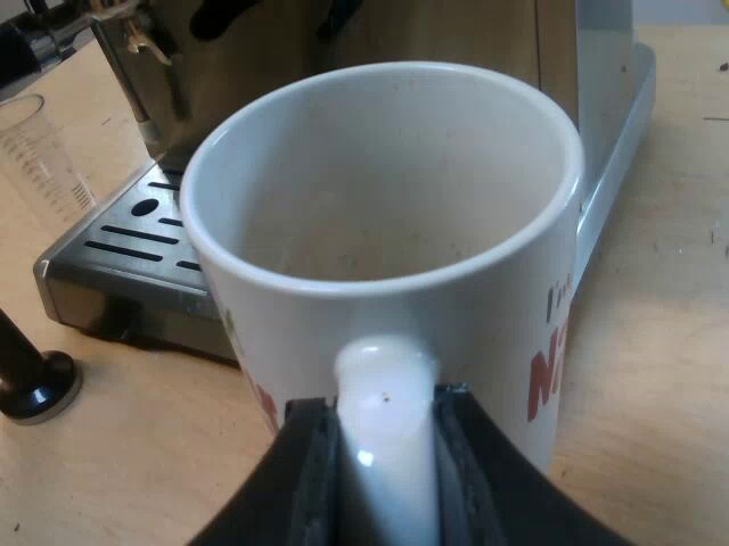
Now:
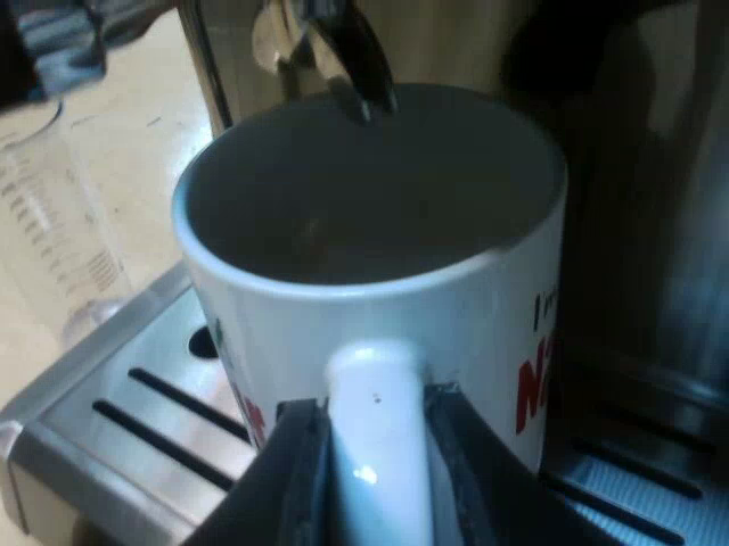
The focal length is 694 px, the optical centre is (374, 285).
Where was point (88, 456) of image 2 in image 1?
[86, 266]
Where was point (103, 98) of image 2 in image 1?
[68, 113]
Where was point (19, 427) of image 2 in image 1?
[47, 261]
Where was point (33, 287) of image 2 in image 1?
[43, 210]
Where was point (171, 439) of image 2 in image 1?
[127, 251]
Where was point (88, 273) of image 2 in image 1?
[73, 197]
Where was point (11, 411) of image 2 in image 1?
[43, 256]
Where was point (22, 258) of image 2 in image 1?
[34, 192]
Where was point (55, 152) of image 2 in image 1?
[44, 125]
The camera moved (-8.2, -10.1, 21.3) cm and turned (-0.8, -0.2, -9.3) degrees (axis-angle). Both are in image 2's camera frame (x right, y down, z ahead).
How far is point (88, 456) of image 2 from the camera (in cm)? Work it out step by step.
Match in image 1: (86, 266)
Lens distortion: small
With the camera's turn undone = (86, 266) rotated by (0.8, 0.2, 9.3) degrees = (96, 210)
Parallax in y = 210 − 456 = -246 px
Pixels from centre = 210 − 285 = -75 px
Depth = (focal length × move down − pixels from centre × move ahead) / parallax = (694 × (-10.1) − (-75) × 21.3) / (-246) = (-7009.4 − (-1597.5)) / (-246) = -5411.9 / (-246) = 22.0 cm
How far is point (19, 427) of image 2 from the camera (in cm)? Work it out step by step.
Match in image 1: (47, 261)
Lens distortion: small
With the camera's turn undone = (47, 261) rotated by (0.8, 0.2, 9.3) degrees = (59, 199)
Parallax in y = 199 − 427 = -228 px
Pixels from centre = 199 − 285 = -86 px
Depth = (focal length × move down − pixels from centre × move ahead) / parallax = (694 × (-10.1) − (-86) × 21.3) / (-228) = (-7009.4 − (-1831.8)) / (-228) = -5177.6 / (-228) = 22.7 cm
